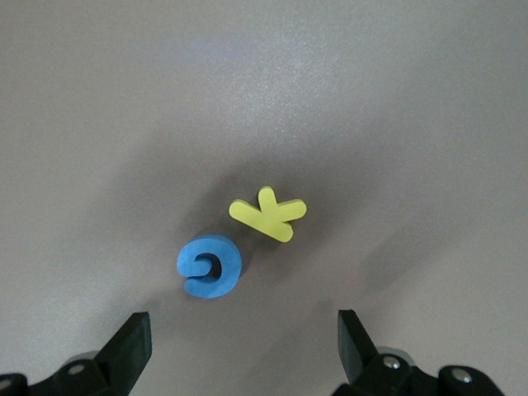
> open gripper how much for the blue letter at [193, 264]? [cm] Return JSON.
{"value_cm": 3.0}
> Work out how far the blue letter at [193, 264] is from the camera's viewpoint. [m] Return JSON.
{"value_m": 0.158}
